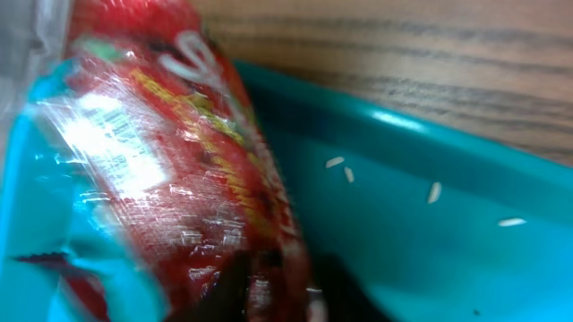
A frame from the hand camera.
[request] Find the depth of the spot at (414, 107).
Options: 0.152 m | 0.244 m | 0.095 m | 0.059 m
[reply] 0.095 m
[request] If I'm looking through this camera, how far away is the spot at (252, 287)?
Options: 0.087 m | 0.149 m
[reply] 0.087 m
[request] Check whether the distance from the camera to the spot at (273, 257) is below 0.1 m.
Options: Yes | No
[reply] Yes
[request] Say how far the spot at (273, 257) is from the spot at (543, 147).
Options: 0.283 m | 0.091 m | 0.160 m
[reply] 0.091 m
